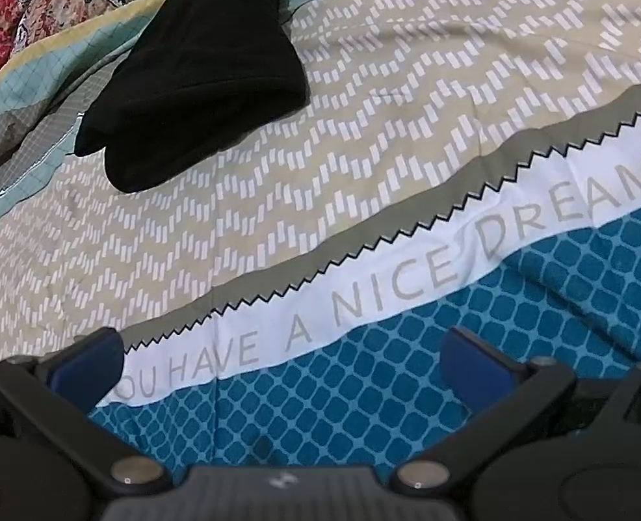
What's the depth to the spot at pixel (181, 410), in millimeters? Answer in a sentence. From the lens, the spot at pixel (181, 410) is about 245 mm away.
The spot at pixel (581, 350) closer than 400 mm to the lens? yes
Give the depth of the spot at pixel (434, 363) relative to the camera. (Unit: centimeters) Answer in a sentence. The spot at pixel (434, 363) appears at a camera distance of 19.1 cm.
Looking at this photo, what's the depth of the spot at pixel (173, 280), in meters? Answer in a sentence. The camera is separated from the spot at pixel (173, 280) by 0.316 m.
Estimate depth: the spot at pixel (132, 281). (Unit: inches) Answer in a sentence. The spot at pixel (132, 281) has a depth from the camera of 13.4 in.
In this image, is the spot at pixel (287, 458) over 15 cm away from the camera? yes
